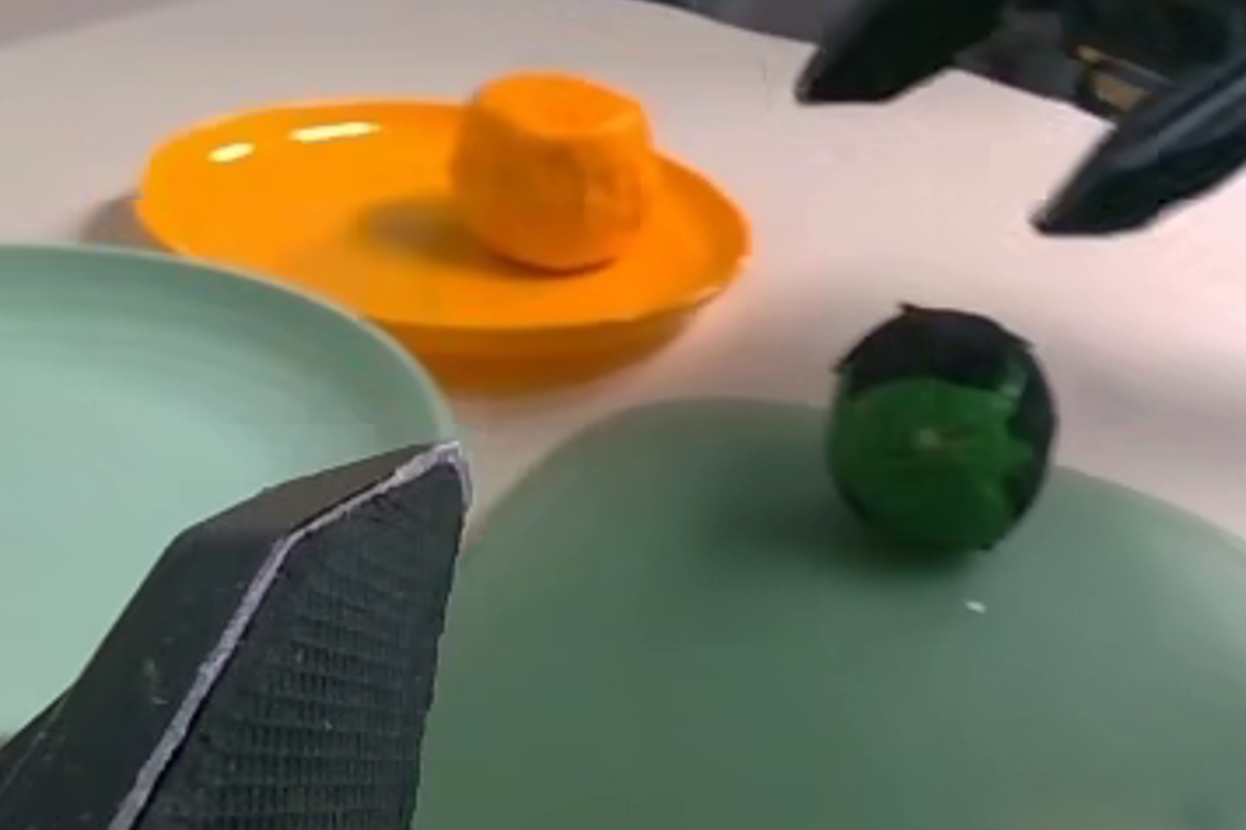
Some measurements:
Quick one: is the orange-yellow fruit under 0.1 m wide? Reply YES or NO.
YES.
